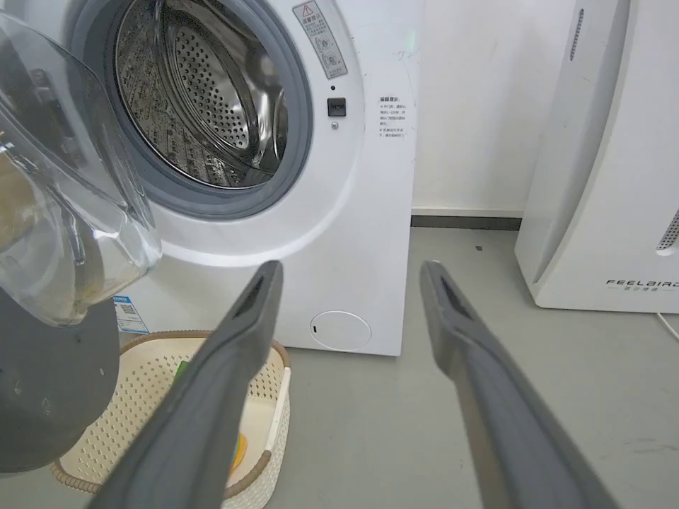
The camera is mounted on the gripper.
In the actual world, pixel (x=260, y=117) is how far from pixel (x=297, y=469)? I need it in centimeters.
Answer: 73.7cm
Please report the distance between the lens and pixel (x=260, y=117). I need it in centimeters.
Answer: 83.3cm
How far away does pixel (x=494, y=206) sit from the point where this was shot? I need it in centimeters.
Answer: 98.5cm
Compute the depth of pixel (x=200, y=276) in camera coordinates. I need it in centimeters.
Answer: 61.3cm
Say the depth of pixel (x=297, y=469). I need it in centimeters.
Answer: 54.6cm
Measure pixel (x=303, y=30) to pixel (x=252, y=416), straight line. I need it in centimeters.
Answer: 58.5cm
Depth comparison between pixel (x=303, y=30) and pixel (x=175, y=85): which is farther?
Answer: pixel (x=175, y=85)
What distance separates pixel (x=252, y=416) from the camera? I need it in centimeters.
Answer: 60.3cm
